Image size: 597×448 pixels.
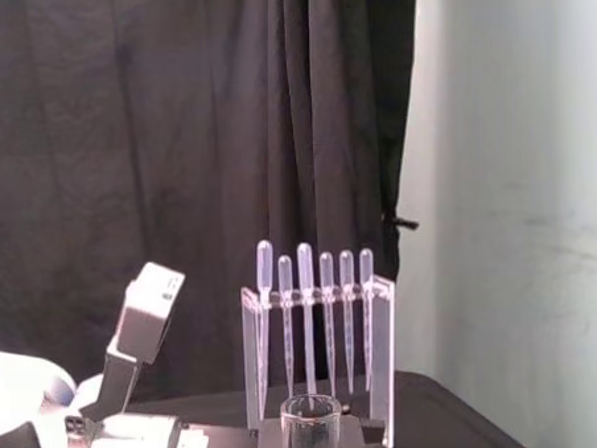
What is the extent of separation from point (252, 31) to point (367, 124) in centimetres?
38.6

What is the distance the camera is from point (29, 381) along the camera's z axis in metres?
0.357

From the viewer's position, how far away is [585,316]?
855mm

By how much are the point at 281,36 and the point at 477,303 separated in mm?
704

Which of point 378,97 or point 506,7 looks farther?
point 378,97

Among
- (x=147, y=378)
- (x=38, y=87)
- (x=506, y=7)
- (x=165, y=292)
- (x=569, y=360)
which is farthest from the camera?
(x=147, y=378)

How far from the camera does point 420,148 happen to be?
1376mm

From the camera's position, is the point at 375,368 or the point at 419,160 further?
the point at 419,160

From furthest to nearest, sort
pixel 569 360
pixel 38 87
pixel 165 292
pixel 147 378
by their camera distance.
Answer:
pixel 147 378 > pixel 38 87 > pixel 569 360 > pixel 165 292

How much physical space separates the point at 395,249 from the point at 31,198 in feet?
2.732

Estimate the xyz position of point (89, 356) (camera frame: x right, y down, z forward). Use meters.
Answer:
(-0.486, 0.307, 1.171)

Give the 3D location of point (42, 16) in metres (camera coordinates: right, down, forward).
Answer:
(-0.543, -0.440, 1.099)

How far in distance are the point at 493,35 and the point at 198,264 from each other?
0.790 m

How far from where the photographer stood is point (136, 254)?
1176 mm

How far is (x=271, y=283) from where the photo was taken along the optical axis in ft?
1.748

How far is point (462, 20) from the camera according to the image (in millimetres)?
1165

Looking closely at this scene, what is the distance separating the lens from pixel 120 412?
1.161 ft

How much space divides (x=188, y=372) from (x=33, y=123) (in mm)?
659

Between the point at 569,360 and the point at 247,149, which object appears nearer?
the point at 569,360

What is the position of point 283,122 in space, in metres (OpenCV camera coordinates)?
(-0.031, -0.202, 1.052)

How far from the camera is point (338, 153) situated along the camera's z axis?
0.908 m

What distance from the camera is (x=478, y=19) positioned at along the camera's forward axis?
3.628ft

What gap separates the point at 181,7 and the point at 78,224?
1.742 feet
